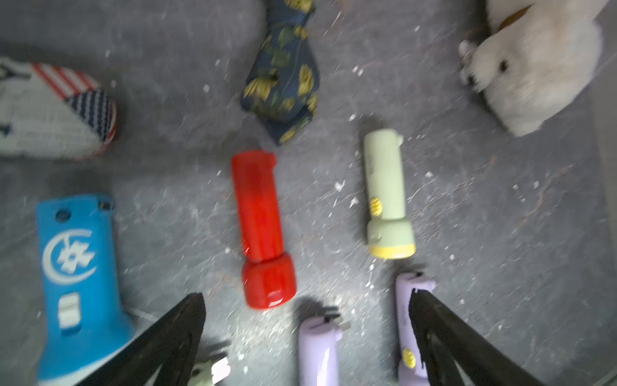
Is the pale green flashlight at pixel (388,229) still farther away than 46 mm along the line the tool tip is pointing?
yep
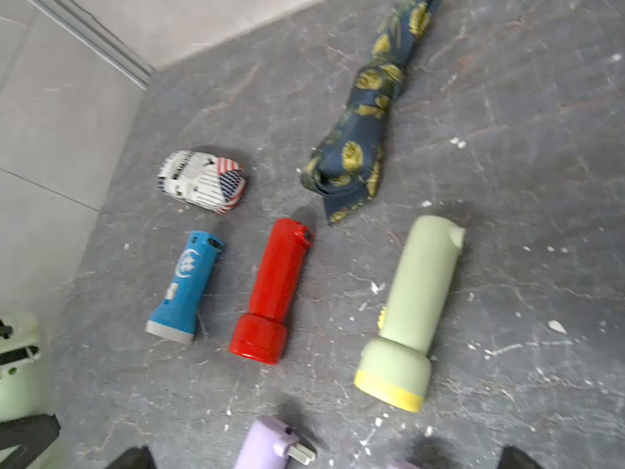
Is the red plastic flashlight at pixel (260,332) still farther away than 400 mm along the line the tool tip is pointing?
nope
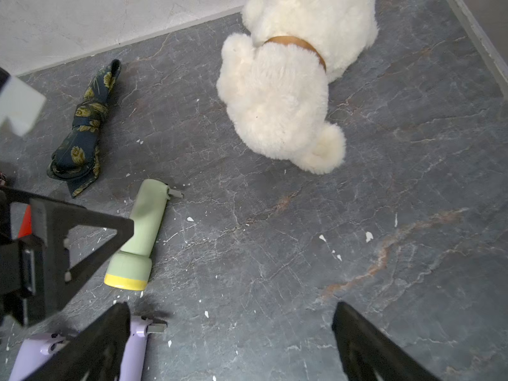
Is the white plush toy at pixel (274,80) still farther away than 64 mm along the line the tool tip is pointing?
yep
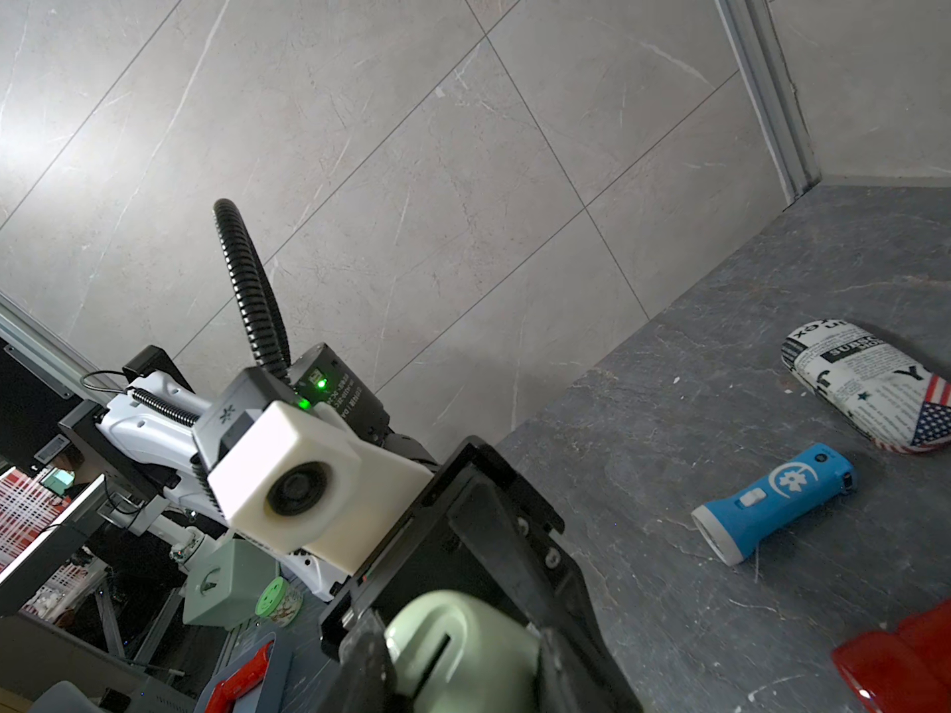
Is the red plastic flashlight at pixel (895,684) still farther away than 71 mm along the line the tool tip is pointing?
yep
